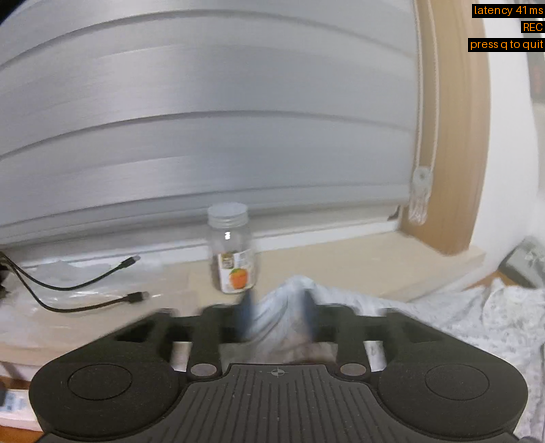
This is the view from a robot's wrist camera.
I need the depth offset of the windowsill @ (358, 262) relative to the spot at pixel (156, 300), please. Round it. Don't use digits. Nine centimetres
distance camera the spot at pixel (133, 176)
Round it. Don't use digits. Twenty-two centimetres
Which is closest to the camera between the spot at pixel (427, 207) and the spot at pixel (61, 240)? The spot at pixel (61, 240)
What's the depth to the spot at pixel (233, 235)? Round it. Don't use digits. Twenty-four centimetres
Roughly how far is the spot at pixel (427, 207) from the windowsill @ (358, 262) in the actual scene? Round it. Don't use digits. Fifteen centimetres
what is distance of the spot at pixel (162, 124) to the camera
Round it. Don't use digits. Twenty-two centimetres
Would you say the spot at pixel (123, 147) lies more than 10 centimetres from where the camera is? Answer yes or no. Yes
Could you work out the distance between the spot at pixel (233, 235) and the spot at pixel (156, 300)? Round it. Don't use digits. Eleven centimetres
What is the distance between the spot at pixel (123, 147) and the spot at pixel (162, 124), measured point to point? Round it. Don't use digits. Five centimetres
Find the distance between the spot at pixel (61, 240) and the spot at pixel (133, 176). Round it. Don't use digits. Thirteen centimetres
